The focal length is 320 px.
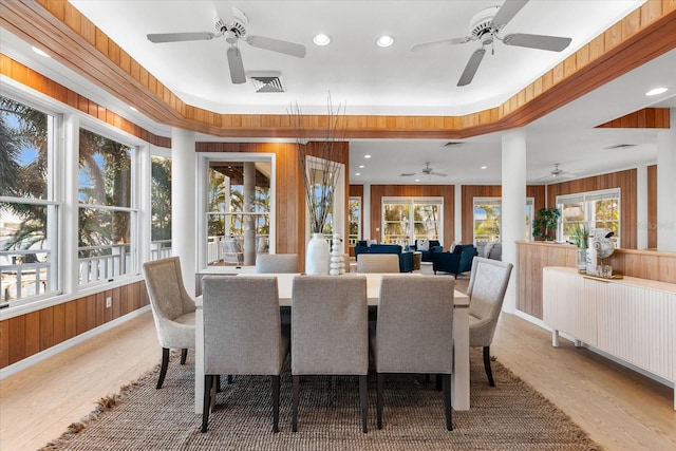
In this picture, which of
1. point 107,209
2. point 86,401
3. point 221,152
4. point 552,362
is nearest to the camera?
point 86,401

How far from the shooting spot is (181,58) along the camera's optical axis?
3.23 meters

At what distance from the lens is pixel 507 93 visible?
3.87 m

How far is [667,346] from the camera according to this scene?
207 centimetres

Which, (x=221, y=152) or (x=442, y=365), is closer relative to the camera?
(x=442, y=365)

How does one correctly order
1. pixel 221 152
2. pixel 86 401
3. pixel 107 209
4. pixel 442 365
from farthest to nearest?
1. pixel 221 152
2. pixel 107 209
3. pixel 86 401
4. pixel 442 365

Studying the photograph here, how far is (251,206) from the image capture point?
4.93 m

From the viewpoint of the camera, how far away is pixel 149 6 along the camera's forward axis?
2438mm

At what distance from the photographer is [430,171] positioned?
7410 mm

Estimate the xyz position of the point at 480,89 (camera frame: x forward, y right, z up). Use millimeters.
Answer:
(3922, 1717, 1647)

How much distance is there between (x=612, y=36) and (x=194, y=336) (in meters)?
3.72

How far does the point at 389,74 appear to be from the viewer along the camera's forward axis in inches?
139

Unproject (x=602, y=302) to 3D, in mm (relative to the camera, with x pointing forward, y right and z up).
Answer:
(2553, 2082, -607)

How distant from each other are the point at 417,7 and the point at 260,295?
2.36 meters

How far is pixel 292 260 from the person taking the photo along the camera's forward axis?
3.29m

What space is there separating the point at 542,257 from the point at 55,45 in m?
4.84

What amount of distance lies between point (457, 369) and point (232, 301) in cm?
142

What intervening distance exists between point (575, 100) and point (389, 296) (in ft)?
9.61

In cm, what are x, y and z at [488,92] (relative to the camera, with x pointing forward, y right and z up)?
(399, 185, 164)

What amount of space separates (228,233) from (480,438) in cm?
412

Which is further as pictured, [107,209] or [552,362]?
[107,209]

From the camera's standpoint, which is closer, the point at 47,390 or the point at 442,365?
the point at 442,365

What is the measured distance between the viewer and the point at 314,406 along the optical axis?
84.0 inches
